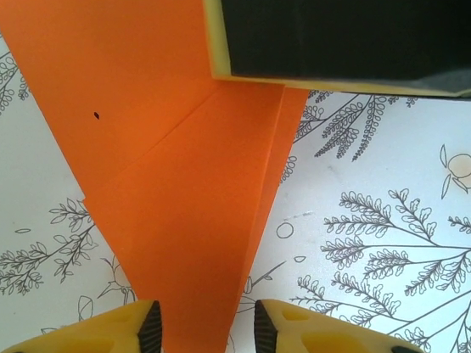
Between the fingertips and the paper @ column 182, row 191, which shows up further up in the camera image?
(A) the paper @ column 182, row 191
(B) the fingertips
A
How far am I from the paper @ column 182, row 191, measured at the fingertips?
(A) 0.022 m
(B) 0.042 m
B
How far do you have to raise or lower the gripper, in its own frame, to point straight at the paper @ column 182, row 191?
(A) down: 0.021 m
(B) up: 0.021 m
B
